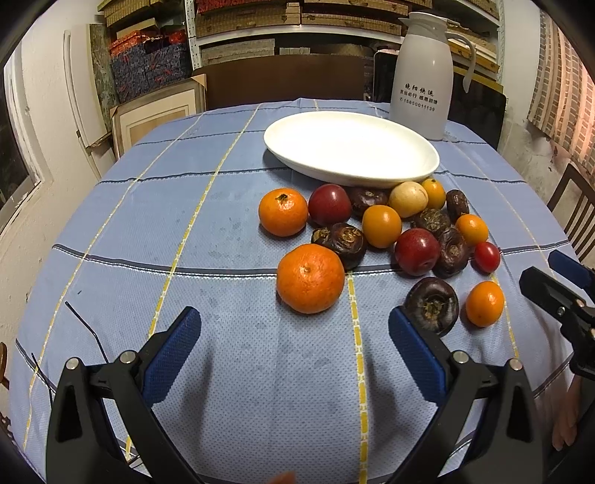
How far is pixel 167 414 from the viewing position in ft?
0.345

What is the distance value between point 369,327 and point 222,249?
0.143m

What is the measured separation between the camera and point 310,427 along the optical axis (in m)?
0.106

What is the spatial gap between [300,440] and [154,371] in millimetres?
97

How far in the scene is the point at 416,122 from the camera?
1.255 feet

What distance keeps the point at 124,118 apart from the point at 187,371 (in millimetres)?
1467

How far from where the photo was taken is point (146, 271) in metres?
0.190

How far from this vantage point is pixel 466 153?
1.197ft

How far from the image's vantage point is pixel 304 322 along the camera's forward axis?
15.7 centimetres

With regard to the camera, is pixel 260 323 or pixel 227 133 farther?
pixel 227 133

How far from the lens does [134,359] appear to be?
61 mm

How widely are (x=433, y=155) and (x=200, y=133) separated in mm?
455

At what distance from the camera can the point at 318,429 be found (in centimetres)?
10.5

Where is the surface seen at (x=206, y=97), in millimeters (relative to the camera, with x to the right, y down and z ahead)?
(-458, -776, 955)

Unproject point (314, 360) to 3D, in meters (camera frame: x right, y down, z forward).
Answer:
(0.013, 0.076, 0.137)

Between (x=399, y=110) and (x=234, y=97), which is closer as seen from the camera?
(x=399, y=110)

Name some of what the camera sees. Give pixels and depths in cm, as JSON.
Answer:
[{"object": "white plate", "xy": [351, 149], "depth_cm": 32.8}, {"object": "tabletop", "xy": [231, 357], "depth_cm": 13.9}]

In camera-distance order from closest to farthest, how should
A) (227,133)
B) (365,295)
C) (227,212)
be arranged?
(365,295)
(227,212)
(227,133)
